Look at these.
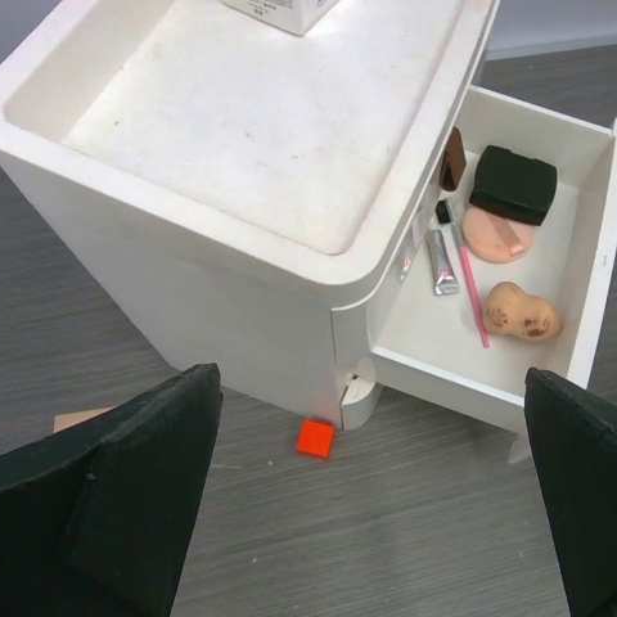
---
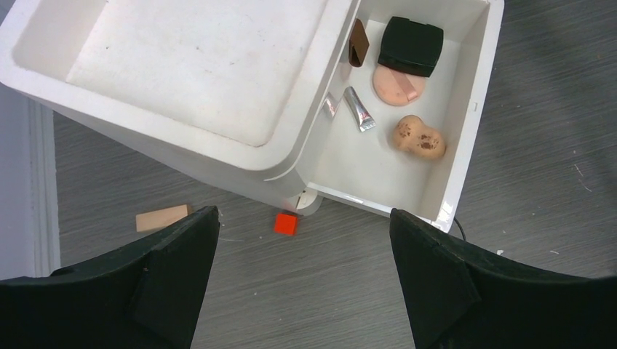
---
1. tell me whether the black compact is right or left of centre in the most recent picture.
Right
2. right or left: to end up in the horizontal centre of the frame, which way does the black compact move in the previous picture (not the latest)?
Left
